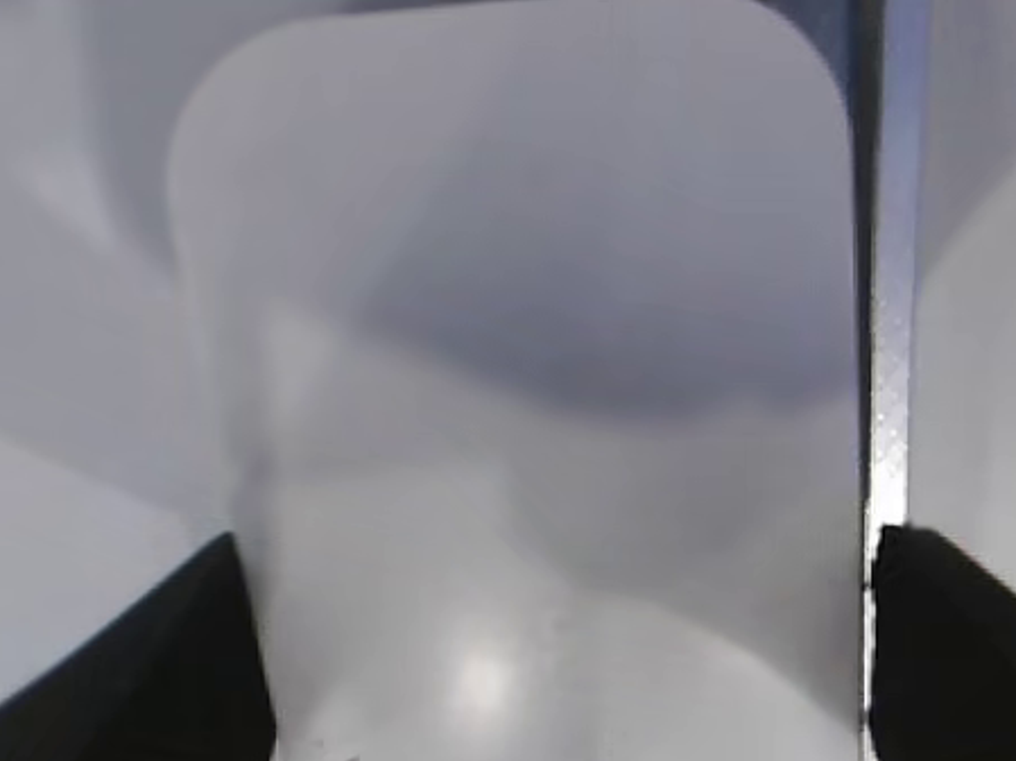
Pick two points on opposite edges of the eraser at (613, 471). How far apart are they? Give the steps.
Physical size ≈ 6.2 cm
Edges: (239, 484), (856, 463)
Size in the image = √((856 - 239)² + (484 - 463)²) = 617 px
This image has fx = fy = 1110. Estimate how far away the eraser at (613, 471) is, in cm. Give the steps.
Depth = focal length · physical size / size in the image = 1110 · 6.2 / 617 = 11.2 cm
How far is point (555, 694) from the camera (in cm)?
11.9
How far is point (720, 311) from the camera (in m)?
0.108
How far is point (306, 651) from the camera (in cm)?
11.6
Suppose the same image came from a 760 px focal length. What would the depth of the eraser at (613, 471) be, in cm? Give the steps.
Depth = focal length · physical size / size in the image = 760 · 6.2 / 617 = 7.6 cm
